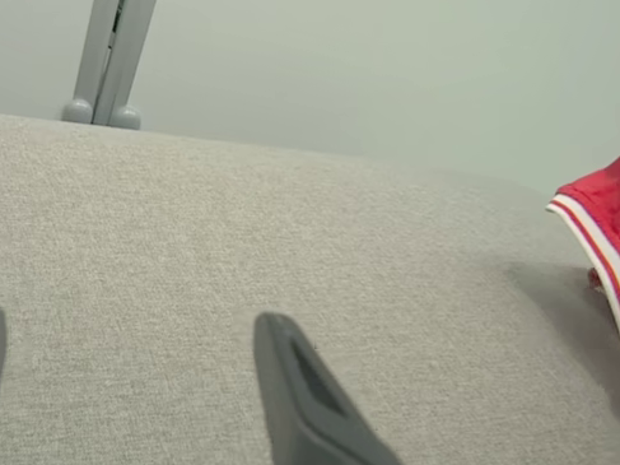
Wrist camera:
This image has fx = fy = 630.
<question>Who's closer to the camera, the surface at (311, 158) or the surface at (509, 77)?
[A] the surface at (509, 77)
[B] the surface at (311, 158)</question>
<answer>B</answer>
<question>Who's closer to the camera, the surface at (574, 142) or the surface at (219, 236)?
[A] the surface at (574, 142)
[B] the surface at (219, 236)</question>
<answer>B</answer>
<question>Who's closer to the camera, the surface at (604, 54) or the surface at (23, 302)?
[A] the surface at (23, 302)
[B] the surface at (604, 54)</question>
<answer>A</answer>
<question>What is the depth value of the surface at (180, 238)?
[A] 34.7 centimeters
[B] 66.8 centimeters</question>
<answer>A</answer>
